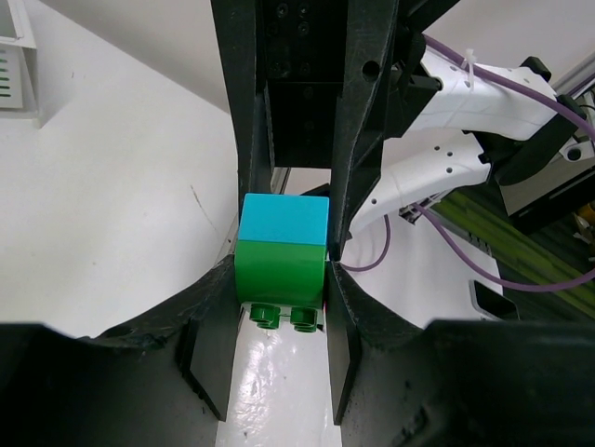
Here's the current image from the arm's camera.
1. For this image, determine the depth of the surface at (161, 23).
It's roughly 67 centimetres from the lens.
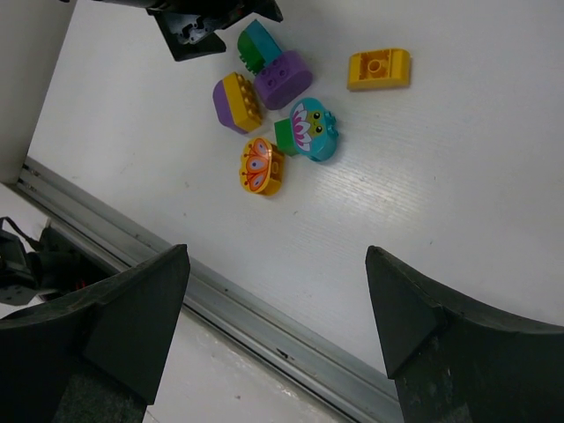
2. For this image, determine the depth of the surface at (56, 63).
It's roughly 62 centimetres from the lens.
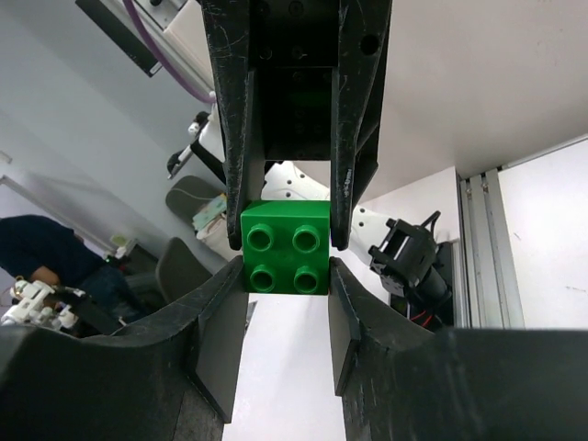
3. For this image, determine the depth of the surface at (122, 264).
It's roughly 262 centimetres from the lens.
